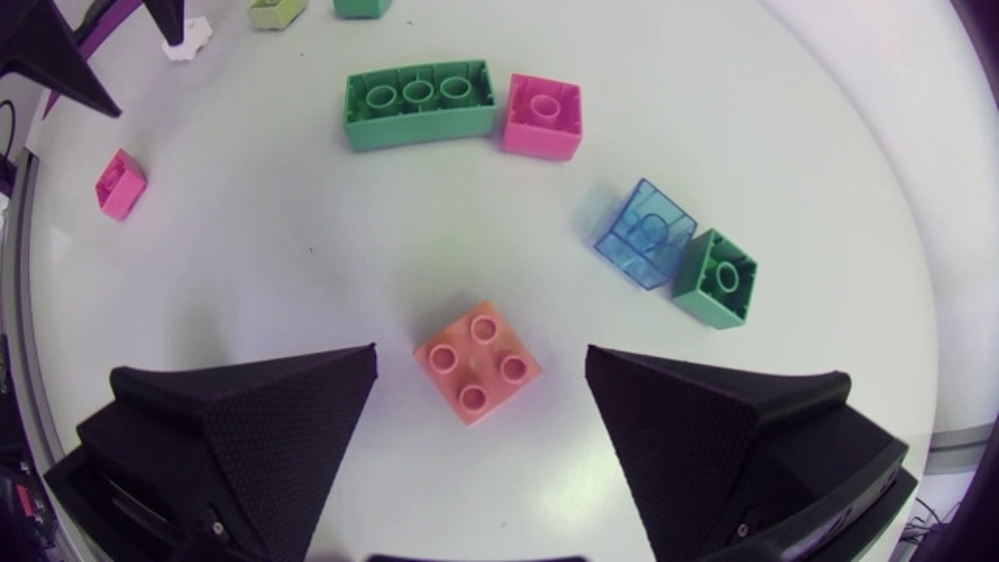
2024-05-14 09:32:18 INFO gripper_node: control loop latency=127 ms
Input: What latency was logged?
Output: The logged control loop latency was 127 ms.
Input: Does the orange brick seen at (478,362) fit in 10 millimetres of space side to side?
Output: No
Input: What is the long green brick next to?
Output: A pink brick
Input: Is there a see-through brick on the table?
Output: Yes, one of the bricks is see-through.
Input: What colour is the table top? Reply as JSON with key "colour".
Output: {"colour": "white"}
